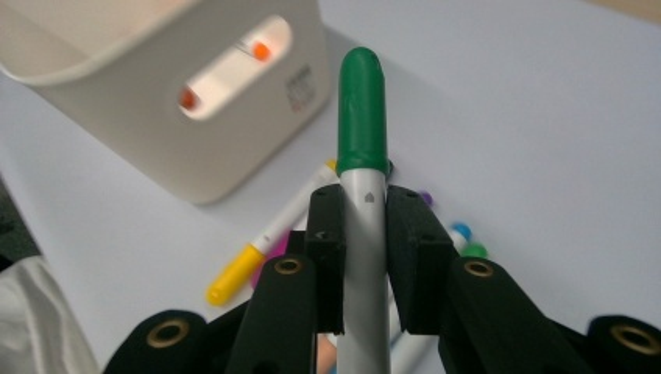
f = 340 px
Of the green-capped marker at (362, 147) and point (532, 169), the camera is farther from point (532, 169).
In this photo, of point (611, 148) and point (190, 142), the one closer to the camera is point (190, 142).
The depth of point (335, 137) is 0.29 metres.
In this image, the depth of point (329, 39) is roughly 0.35 metres.
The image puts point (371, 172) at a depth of 0.11 metres.
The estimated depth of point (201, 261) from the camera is 0.25 metres.
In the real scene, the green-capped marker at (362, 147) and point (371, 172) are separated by 0.01 metres, point to point.
